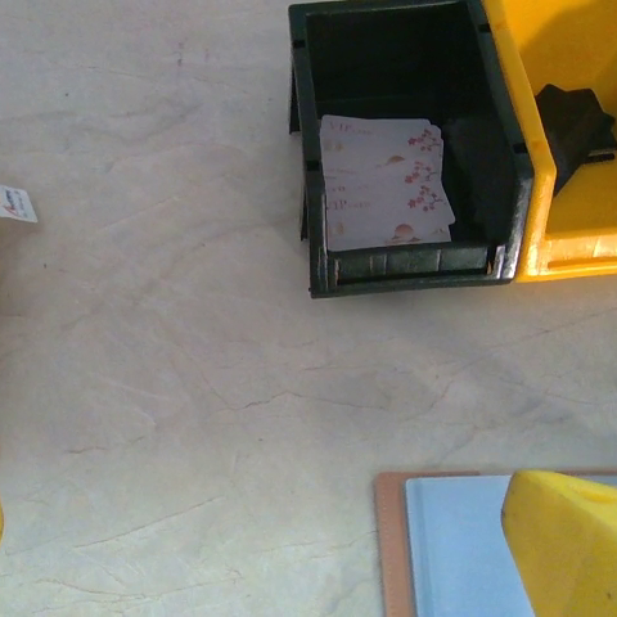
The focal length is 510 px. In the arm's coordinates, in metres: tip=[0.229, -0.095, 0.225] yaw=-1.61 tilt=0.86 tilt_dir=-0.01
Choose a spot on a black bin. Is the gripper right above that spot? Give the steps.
Black bin: at (397, 58)
Where the gripper would land: (259, 517)
Error right in the image ≈ 0.100 m
Error up in the image ≈ 0.286 m
Image right, in the arm's axes = (cos(yaw), sin(yaw)) = (cos(-1.61), sin(-1.61)) = (-0.039, -0.999)
Image up, in the arm's axes = (-sin(yaw), cos(yaw)) = (0.999, -0.039)
Move = error right × image right + error up × image up = 0.100 × (-0.039, -0.999) + 0.286 × (0.999, -0.039) = (0.282, -0.111) m
Target = tip + move = (0.229, -0.095) + (0.282, -0.111) = (0.511, -0.206) m
Length of the move = √(0.282² + (-0.111)²) = 0.303 m
Lined up (within 0.02 m)? 0.303 ≥ 0.02, so no
